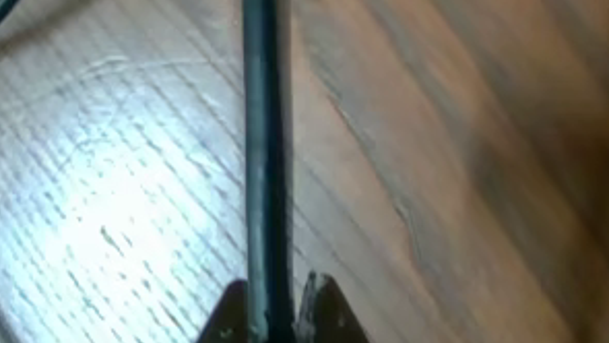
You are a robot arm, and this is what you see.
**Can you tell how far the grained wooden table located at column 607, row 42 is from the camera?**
~13.3 cm.

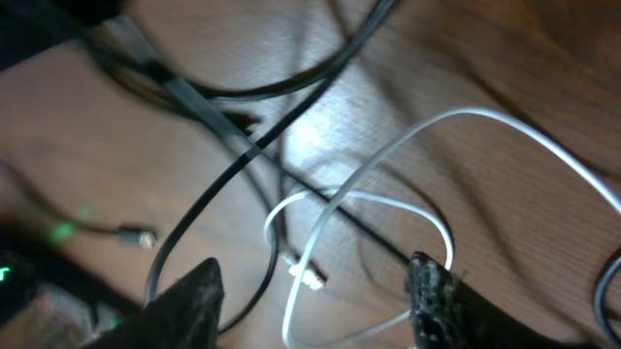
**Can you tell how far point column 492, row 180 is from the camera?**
~14.3 cm.

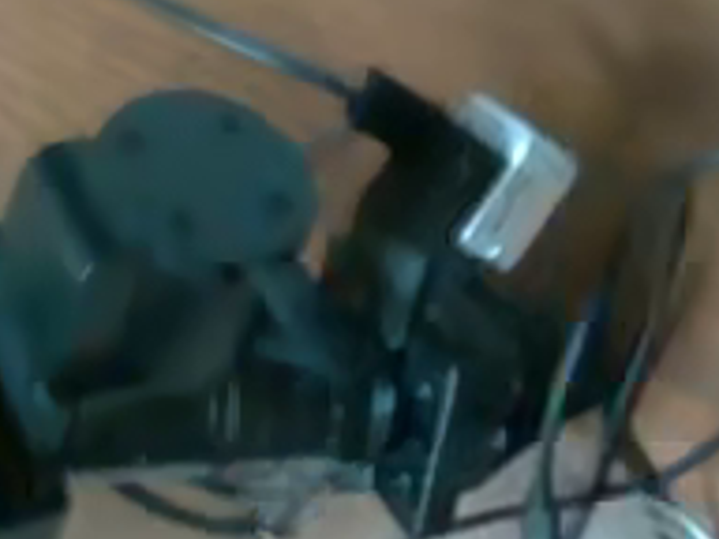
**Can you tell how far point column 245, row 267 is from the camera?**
~30.2 cm.

